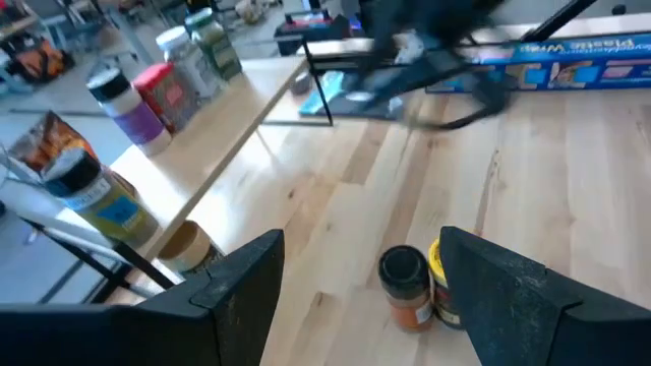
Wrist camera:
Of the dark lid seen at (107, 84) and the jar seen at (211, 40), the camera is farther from the jar.
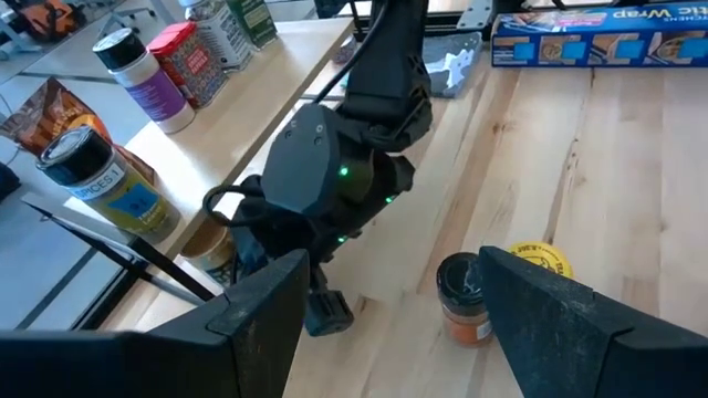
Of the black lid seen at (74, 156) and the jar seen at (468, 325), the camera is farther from the jar.
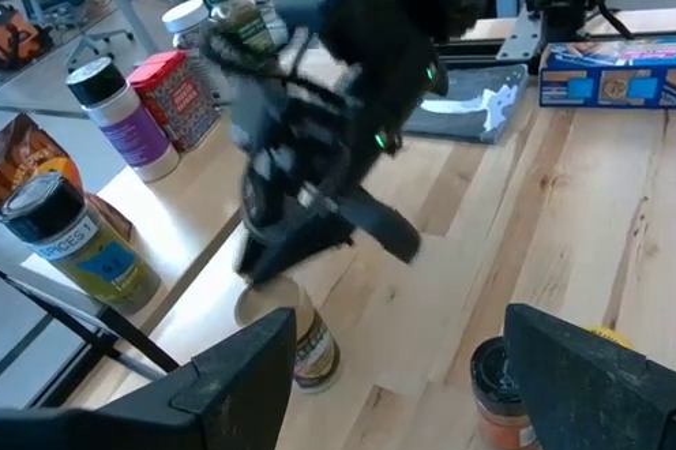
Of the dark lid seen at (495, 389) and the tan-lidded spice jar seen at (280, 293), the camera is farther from the tan-lidded spice jar.
